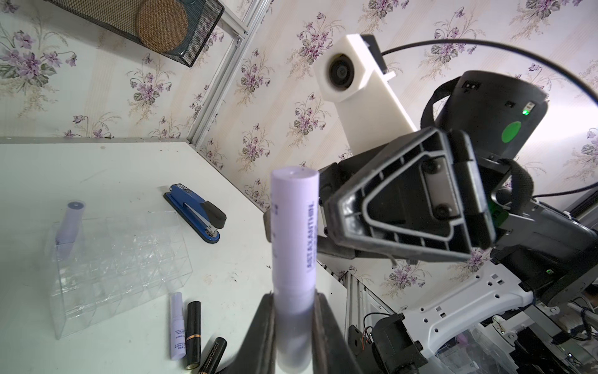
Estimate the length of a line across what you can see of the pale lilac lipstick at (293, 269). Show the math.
Real size ≈ 1.6 cm
Opposite edges: (272, 269), (315, 270)
Apparent size = √((315 − 272)² + (270 − 269)²) = 43 px
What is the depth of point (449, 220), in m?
0.106
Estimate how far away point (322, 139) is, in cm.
70.8
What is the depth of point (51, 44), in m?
0.367
